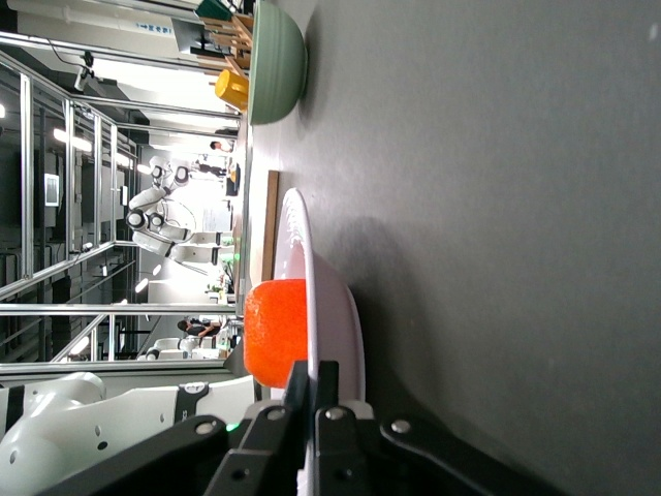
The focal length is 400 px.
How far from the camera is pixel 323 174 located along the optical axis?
1.086 feet

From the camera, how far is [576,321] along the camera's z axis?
0.090m

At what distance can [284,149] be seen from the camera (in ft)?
1.825

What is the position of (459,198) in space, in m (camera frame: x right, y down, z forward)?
(0.044, -0.018, 0.139)

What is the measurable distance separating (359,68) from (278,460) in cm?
22.9

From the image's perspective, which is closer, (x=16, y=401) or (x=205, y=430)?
(x=205, y=430)

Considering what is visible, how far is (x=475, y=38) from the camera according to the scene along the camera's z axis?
0.134m

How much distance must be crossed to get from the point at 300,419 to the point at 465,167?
0.328 feet

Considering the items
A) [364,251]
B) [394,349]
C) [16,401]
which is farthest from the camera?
[16,401]

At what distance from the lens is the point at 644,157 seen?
0.077 meters

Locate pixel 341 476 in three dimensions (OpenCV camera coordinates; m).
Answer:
(0.002, 0.049, 0.086)

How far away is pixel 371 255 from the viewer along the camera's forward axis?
21.6cm

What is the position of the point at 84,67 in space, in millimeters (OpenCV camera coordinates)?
(-1102, -803, 1747)

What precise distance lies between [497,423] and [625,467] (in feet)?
0.124

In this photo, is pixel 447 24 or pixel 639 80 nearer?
pixel 639 80

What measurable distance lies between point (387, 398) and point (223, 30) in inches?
41.16

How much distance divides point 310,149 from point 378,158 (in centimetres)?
18.8

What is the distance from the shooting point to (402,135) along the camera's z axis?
7.32 inches

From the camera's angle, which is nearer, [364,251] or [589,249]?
[589,249]

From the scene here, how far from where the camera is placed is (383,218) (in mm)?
202

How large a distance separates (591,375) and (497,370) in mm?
31

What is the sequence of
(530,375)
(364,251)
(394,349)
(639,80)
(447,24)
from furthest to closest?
(364,251)
(394,349)
(447,24)
(530,375)
(639,80)

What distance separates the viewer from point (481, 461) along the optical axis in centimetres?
9.5
